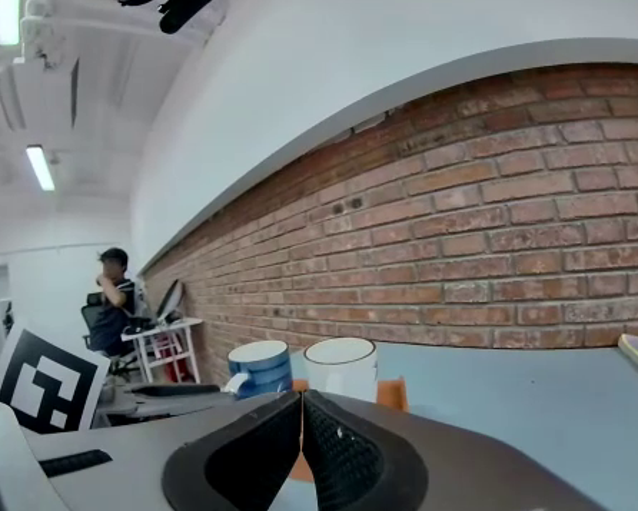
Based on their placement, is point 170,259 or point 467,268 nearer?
point 467,268

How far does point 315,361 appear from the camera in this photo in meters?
0.207

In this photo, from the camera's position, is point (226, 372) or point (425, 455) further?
point (226, 372)

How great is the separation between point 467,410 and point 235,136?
112.5 cm

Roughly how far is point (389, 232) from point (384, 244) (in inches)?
1.43

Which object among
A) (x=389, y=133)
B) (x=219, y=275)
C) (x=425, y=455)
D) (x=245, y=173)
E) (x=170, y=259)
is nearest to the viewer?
(x=425, y=455)

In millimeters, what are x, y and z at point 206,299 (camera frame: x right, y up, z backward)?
(-799, -303, -1398)

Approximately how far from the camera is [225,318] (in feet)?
4.048

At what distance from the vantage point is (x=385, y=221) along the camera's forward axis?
0.617 meters

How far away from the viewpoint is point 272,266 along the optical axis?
0.927m

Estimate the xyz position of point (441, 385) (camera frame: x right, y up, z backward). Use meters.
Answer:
(0.242, -0.242, -0.345)

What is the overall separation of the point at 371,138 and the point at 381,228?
0.280 m

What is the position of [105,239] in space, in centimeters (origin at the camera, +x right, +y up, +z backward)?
(-363.5, 40.4, -275.9)

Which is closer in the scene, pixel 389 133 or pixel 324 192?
pixel 389 133

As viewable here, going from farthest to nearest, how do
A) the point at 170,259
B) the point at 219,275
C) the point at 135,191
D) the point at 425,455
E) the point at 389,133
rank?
1. the point at 135,191
2. the point at 170,259
3. the point at 219,275
4. the point at 389,133
5. the point at 425,455

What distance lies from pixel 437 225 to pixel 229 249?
3.330 feet

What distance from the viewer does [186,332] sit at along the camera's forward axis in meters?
1.372

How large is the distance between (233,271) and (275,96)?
84.9 cm

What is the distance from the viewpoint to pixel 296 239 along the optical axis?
83.1cm

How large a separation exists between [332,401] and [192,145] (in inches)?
60.38

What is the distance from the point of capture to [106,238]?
277.6cm

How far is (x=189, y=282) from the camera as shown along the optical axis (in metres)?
1.613

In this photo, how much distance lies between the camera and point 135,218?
271.2 cm
